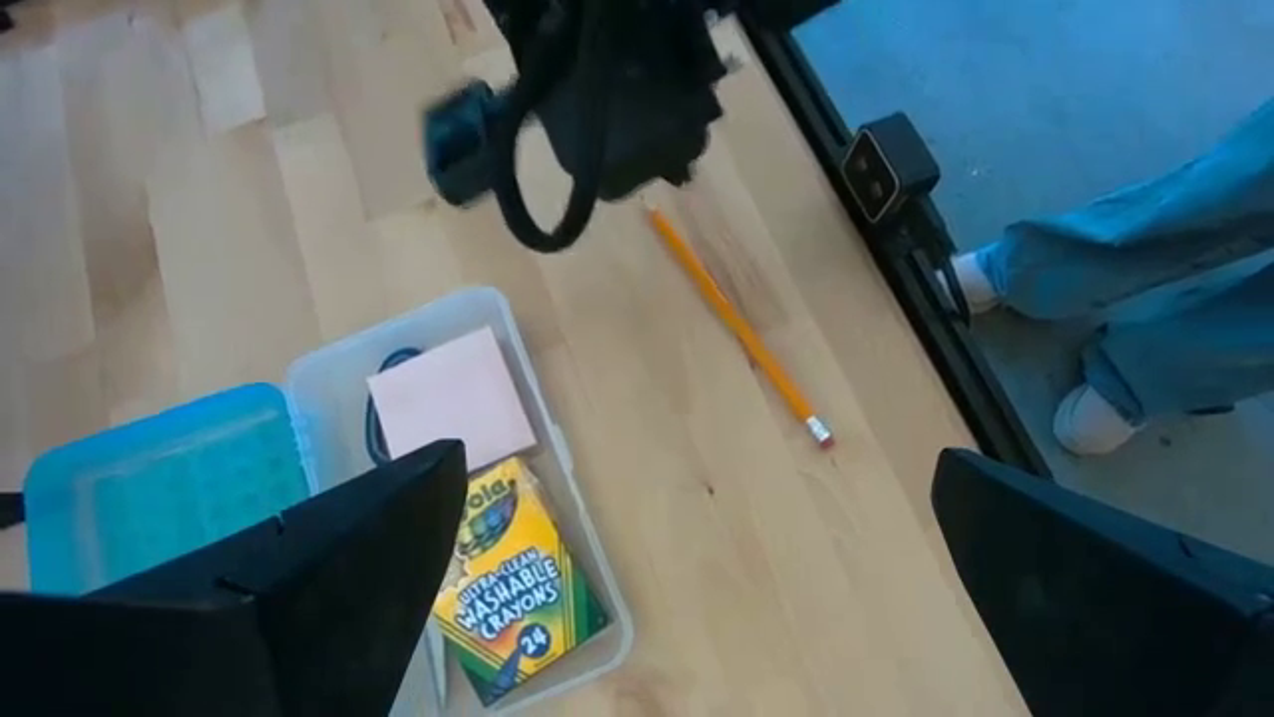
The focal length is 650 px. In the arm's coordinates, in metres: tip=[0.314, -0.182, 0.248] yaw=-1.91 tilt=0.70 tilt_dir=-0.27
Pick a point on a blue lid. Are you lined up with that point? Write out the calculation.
Blue lid: at (140, 494)
Going straight down, the gripper lands at: (694, 563)
Gap right in the picture: about -0.314 m
Gap up in the picture: about 0.038 m
Picture right, in the arm's axes = (cos(yaw), sin(yaw)) = (cos(-1.91), sin(-1.91)) = (-0.333, -0.943)
Picture up, in the arm's axes = (-sin(yaw), cos(yaw)) = (0.943, -0.333)
Move = gap right * picture right + gap up * picture up = -0.314 * (-0.333, -0.943) + 0.038 * (0.943, -0.333) = (0.140, 0.283) m
Goal = tip + move = (0.314, -0.182) + (0.140, 0.283) = (0.454, 0.101) m
Distance to move = sqrt(0.140^2 + 0.283^2) = 0.316 m
Lined up (within 0.02 m)? 0.316 >= 0.02, so no
